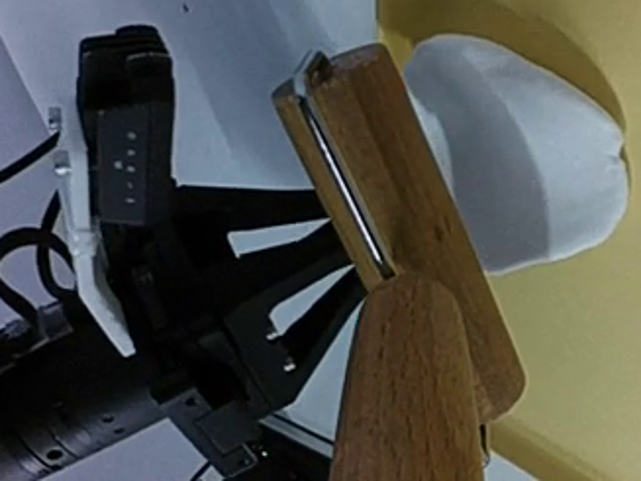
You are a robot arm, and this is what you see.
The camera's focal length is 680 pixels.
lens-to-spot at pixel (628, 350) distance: 22.3 cm.
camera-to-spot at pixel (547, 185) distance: 19.1 cm.
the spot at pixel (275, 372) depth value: 23.8 cm.
